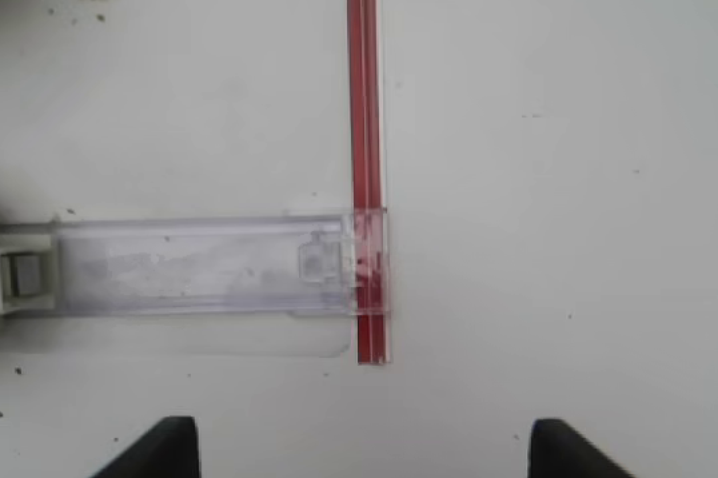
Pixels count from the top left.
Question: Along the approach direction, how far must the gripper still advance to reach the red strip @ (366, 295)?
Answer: About 121 mm

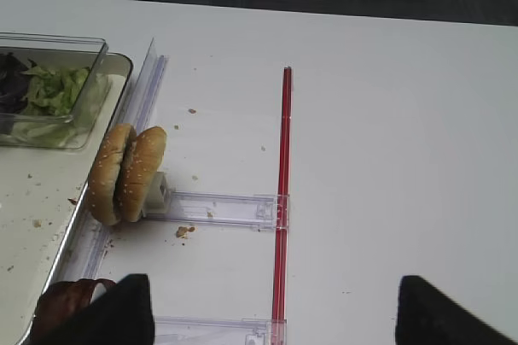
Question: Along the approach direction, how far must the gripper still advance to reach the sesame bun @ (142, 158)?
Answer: About 228 mm

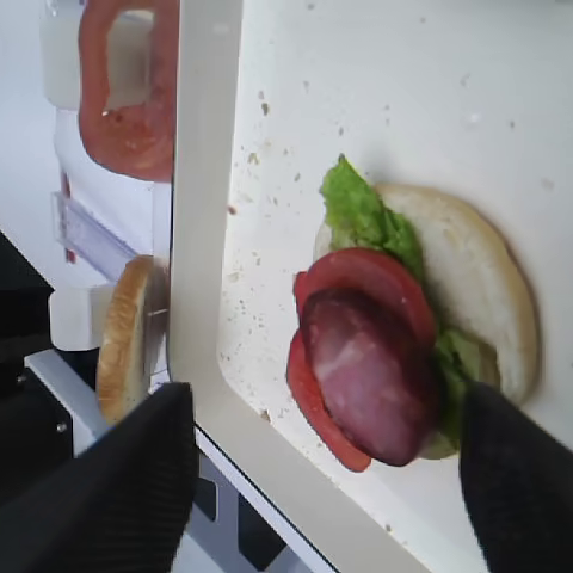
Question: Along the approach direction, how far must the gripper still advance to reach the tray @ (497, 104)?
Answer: About 74 mm

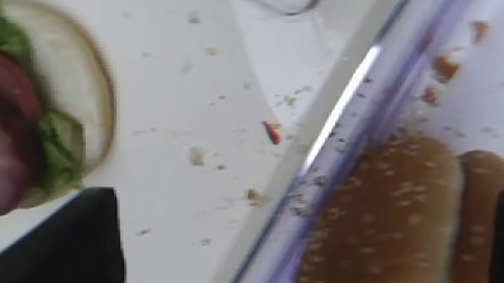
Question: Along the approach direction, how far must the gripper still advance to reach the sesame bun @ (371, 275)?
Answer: About 48 mm

